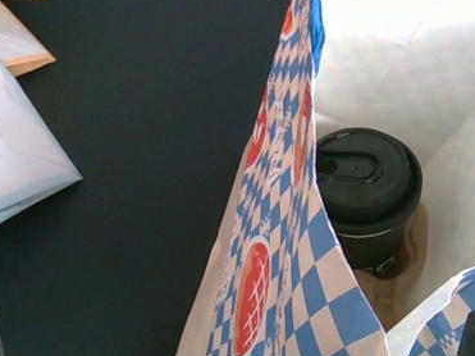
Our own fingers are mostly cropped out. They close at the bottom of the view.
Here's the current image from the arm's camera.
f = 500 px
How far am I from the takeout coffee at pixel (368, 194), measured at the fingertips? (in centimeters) 25.9
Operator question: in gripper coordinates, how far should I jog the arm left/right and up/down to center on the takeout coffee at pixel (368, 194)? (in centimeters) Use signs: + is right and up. (9.0, -8.9)
